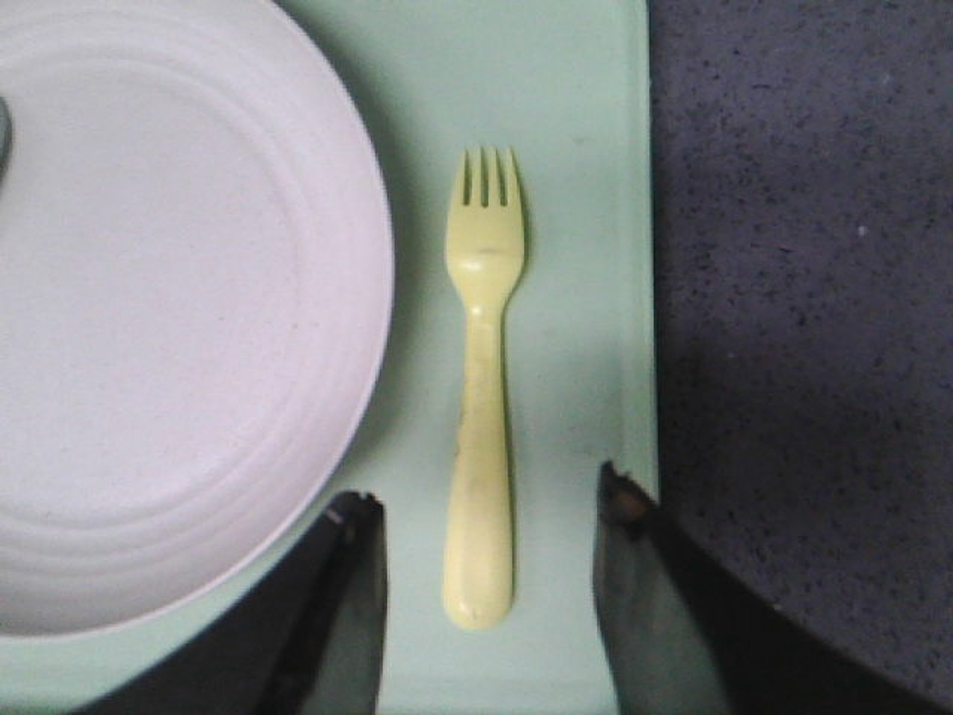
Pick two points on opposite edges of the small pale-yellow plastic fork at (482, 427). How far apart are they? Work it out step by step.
Physical span ≈ 15.6 cm
Edges: (481, 627), (485, 152)
Span in pixels = √((485 − 481)² + (627 − 152)²) = 475 px
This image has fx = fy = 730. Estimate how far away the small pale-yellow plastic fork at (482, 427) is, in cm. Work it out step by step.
Depth = focal length × physical span ÷ span in pixels = 730 × 15.6 ÷ 475 = 24.0 cm
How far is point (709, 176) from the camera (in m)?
0.247
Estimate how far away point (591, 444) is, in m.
0.238
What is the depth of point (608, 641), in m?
0.108
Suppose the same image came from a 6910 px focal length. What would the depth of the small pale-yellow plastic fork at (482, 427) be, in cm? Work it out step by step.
Depth = focal length × physical span ÷ span in pixels = 6910 × 15.6 ÷ 475 = 226.9 cm
